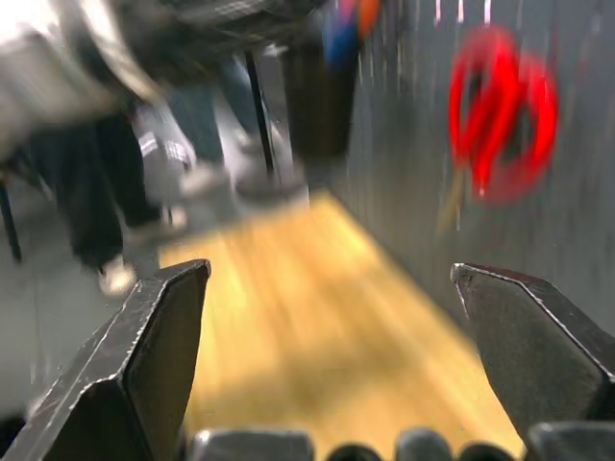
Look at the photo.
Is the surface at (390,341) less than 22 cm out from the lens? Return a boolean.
False

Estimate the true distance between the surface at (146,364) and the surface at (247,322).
As the crow flies, the surface at (146,364) to the surface at (247,322) is 38.9 cm.

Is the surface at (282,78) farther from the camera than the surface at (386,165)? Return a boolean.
False

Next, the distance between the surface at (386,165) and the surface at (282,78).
Straight-line distance, the surface at (386,165) to the surface at (282,78): 16.6 cm.

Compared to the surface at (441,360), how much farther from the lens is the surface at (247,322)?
From the viewpoint, the surface at (247,322) is farther than the surface at (441,360) by approximately 6.5 cm.

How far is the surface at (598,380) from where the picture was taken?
The camera sees the surface at (598,380) at a depth of 5.9 cm.

